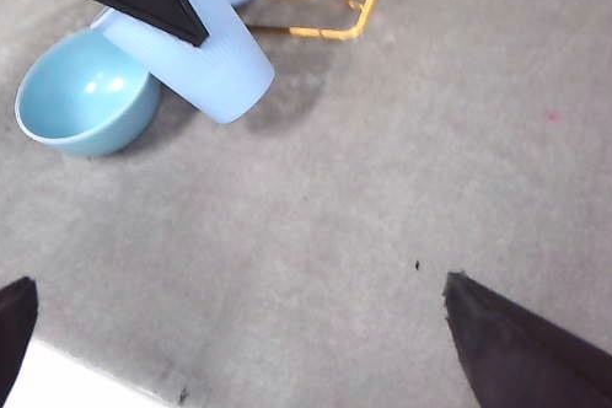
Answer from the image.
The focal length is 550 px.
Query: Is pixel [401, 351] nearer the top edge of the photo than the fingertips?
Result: no
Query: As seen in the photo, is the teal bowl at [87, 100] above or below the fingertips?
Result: above
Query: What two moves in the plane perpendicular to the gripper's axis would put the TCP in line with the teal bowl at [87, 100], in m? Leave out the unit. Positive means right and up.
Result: -0.134, -0.054
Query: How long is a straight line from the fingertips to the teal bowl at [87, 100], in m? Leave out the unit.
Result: 0.394
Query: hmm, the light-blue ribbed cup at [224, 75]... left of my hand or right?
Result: left
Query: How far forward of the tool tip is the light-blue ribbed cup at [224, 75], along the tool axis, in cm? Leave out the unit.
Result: 23.2
